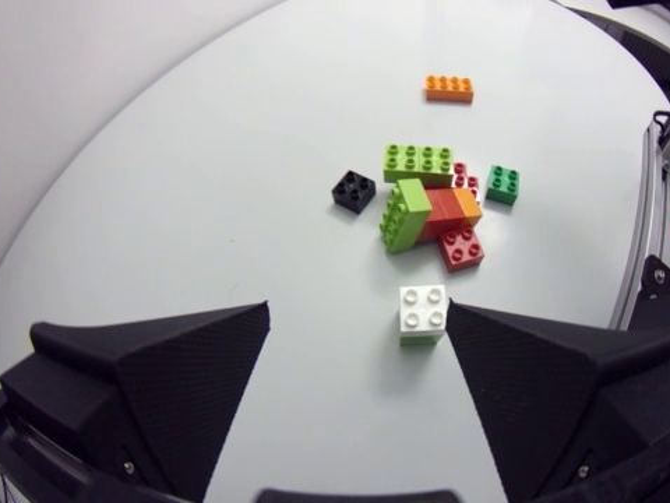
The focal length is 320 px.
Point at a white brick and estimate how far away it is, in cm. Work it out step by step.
Position in the image: (422, 310)
Endpoints: (423, 285), (423, 337)
Apparent size = 337 - 285 = 52 px
Physical size ~ 3.5 cm
Distance = focal length * physical size / apparent size = 320 * 3.5 / 52 = 21.5 cm
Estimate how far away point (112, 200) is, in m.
0.378
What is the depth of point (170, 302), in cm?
28.5
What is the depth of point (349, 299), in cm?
26.9
